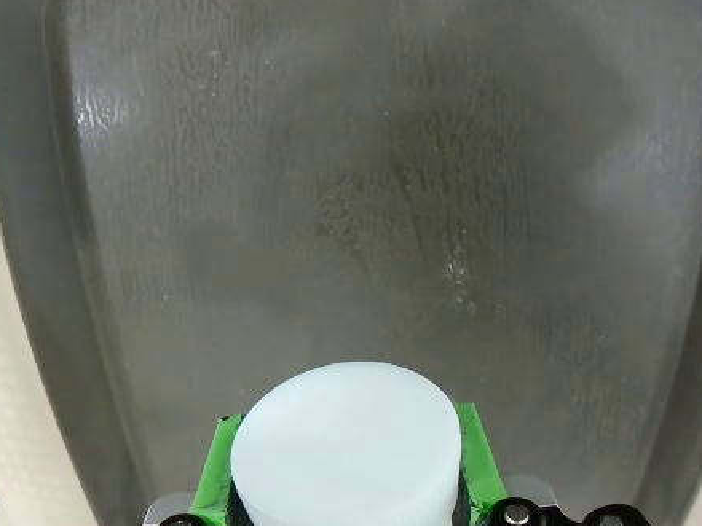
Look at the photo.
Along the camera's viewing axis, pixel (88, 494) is ten inches out.
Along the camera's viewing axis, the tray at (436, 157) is seven inches out.
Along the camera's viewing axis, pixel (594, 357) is eight inches out.
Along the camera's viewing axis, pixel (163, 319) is nine inches out.
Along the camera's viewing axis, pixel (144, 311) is nine inches out.
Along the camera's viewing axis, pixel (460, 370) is nine inches out.
